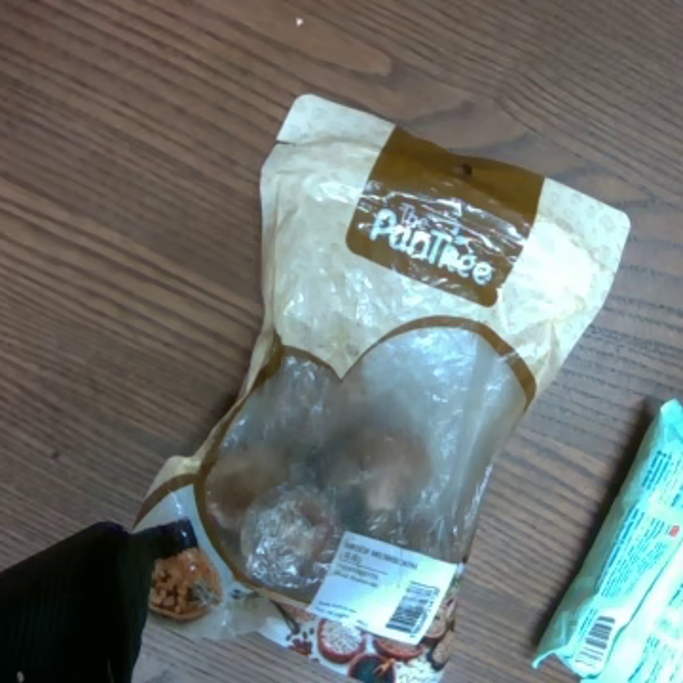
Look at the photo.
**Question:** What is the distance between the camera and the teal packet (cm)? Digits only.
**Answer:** 26.3

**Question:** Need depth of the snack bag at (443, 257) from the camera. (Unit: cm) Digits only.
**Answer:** 25.3

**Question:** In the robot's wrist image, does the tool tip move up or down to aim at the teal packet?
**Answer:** down

